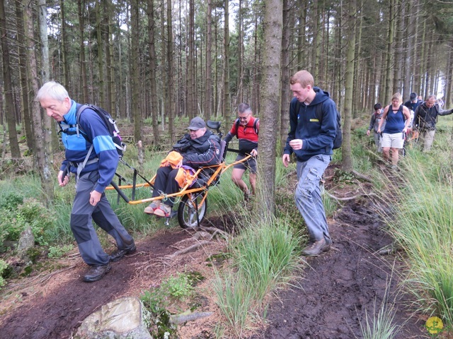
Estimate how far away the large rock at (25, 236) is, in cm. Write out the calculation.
Edges: (27, 224), (22, 252)
Actual size ≈ 41.7 cm
Apparent size = √((27 − 22)² + (252 − 224)²) = 28 px
Focal length ≈ 290 px
Depth = focal length × actual size / apparent size = 290 × 41.7 / 28 = 431.9 cm
